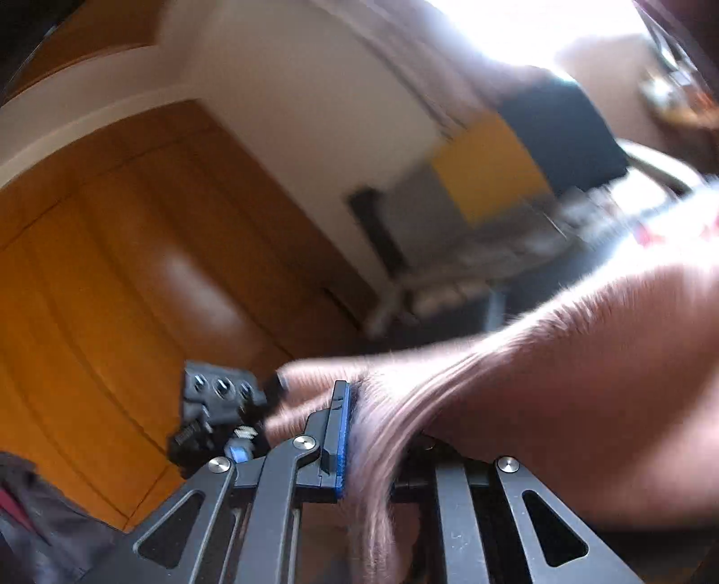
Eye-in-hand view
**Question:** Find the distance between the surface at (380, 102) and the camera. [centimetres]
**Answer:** 111 centimetres

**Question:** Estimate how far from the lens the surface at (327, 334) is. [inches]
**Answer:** 58 inches

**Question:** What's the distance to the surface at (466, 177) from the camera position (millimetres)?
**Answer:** 996 millimetres

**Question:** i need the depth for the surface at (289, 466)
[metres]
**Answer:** 0.07 metres

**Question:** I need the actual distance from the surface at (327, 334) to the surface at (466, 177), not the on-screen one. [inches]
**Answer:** 41 inches

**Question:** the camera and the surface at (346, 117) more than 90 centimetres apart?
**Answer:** yep

